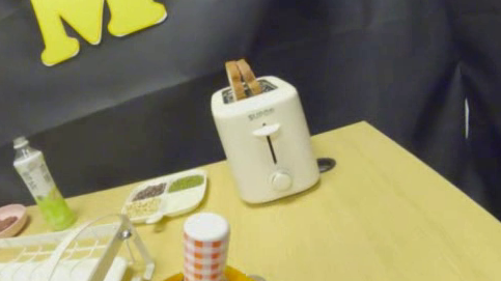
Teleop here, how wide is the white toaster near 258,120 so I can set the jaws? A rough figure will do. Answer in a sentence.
The white toaster near 258,120 measures 117 mm across.

